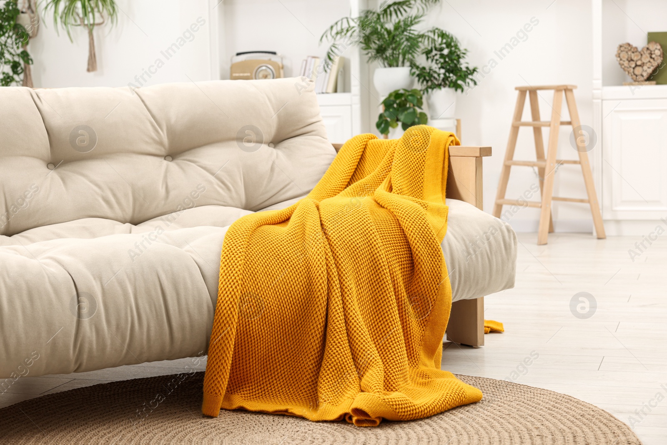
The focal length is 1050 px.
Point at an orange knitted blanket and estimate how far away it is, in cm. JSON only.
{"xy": [341, 293], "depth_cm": 288.8}
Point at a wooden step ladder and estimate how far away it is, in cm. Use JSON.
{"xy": [550, 158], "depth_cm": 483.5}
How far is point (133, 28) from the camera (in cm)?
526.0
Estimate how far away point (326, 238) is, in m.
2.94
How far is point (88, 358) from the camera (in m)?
2.75
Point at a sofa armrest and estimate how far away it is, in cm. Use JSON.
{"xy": [470, 193], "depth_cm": 326.3}
